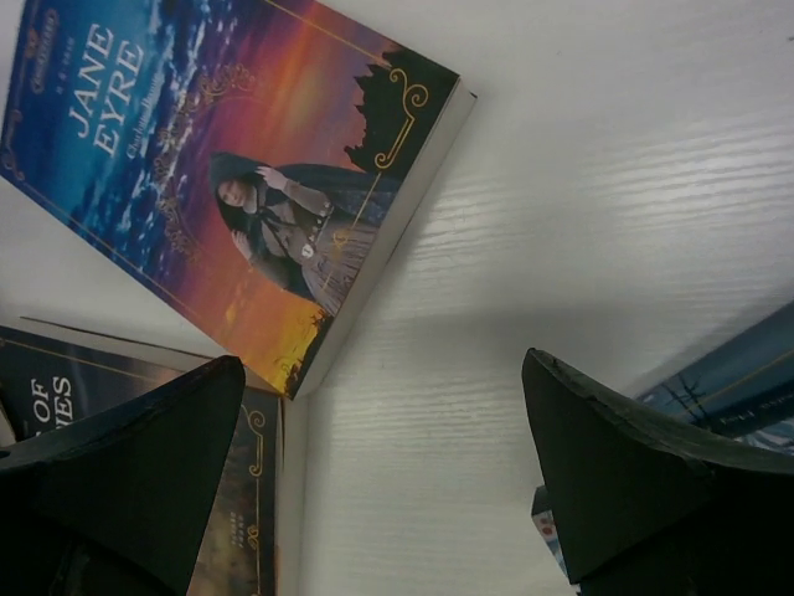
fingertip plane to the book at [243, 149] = 95 millimetres.
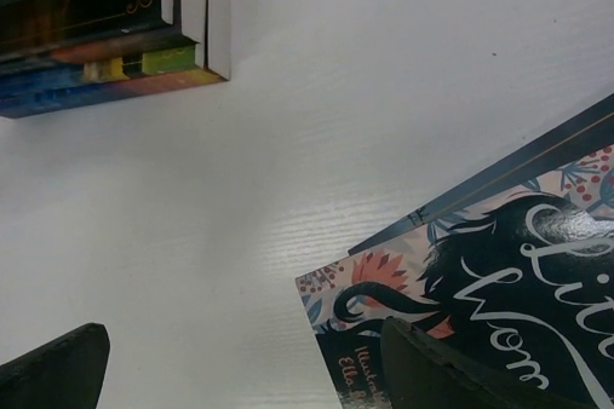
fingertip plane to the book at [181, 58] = 191 millimetres.
